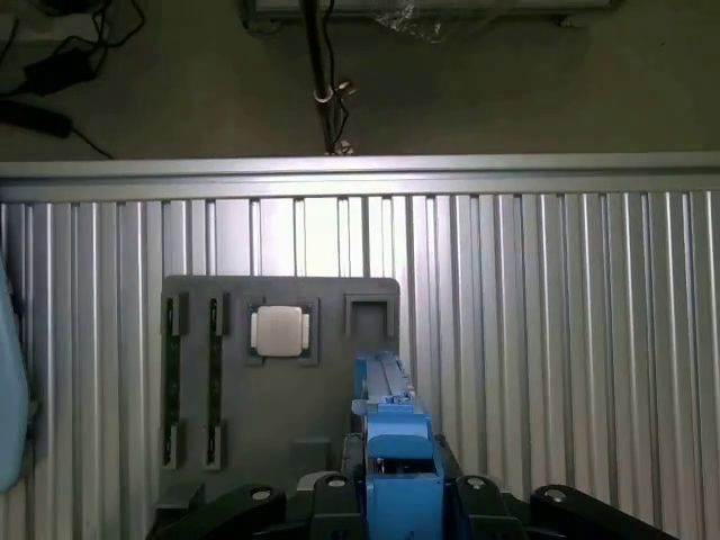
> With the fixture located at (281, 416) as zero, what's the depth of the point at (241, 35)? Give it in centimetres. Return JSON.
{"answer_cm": 85.2}
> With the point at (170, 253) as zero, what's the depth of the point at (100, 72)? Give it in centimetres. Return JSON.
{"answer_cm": 82.3}
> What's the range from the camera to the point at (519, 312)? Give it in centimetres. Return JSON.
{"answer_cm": 40.2}
